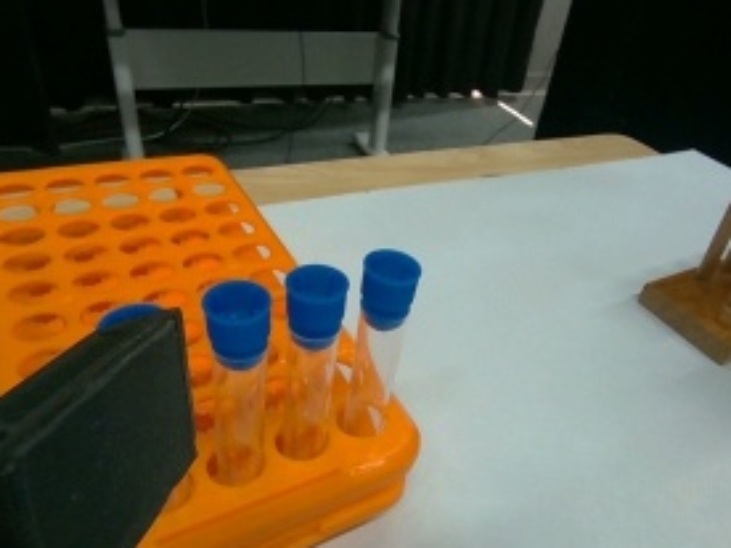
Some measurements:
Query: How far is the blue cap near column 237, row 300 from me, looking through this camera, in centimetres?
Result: Around 14 centimetres
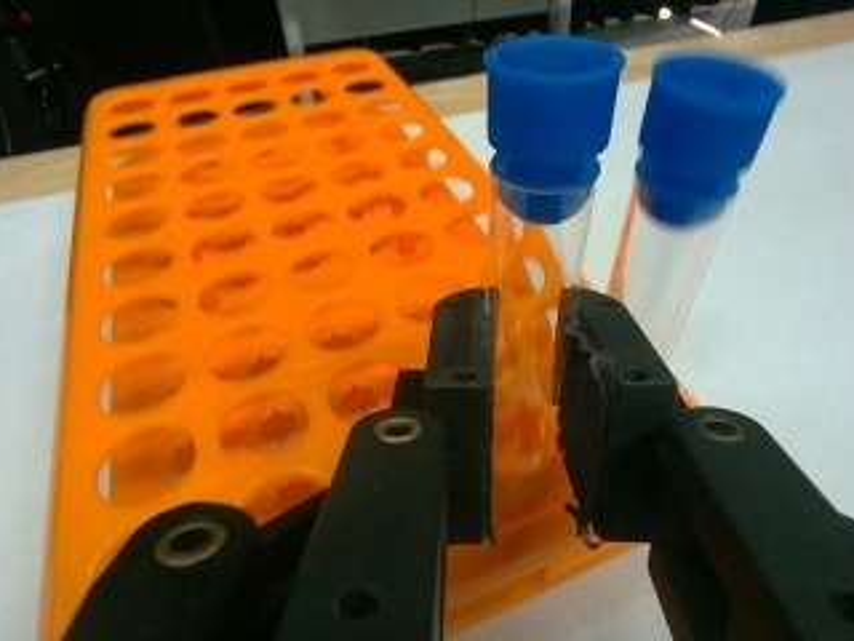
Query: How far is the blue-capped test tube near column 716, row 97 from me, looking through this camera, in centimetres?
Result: Around 7 centimetres
